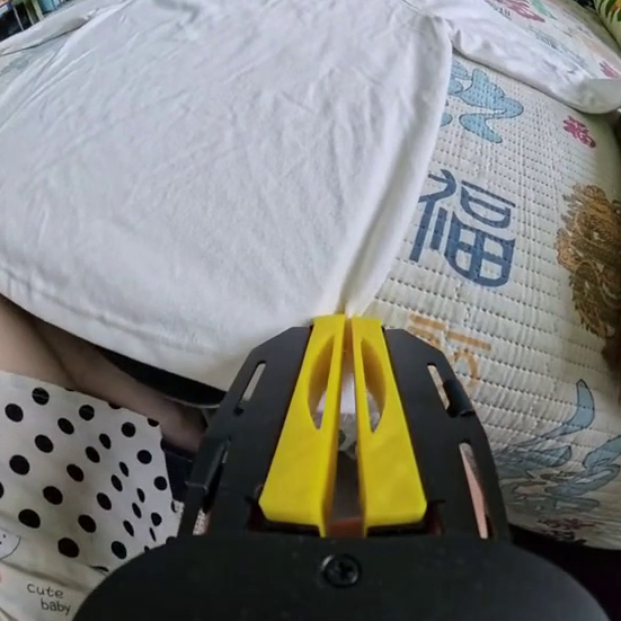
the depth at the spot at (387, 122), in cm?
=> 26.4 centimetres
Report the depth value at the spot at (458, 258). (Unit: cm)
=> 24.1 centimetres
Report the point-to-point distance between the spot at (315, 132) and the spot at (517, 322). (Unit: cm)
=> 23.5 centimetres
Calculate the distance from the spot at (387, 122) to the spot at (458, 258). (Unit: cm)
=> 14.4 centimetres
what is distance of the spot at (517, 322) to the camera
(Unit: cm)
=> 22.3 centimetres
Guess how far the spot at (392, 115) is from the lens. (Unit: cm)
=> 26.7 centimetres
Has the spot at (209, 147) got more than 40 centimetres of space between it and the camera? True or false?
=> False
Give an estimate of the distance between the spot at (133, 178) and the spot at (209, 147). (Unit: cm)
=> 7.0 centimetres
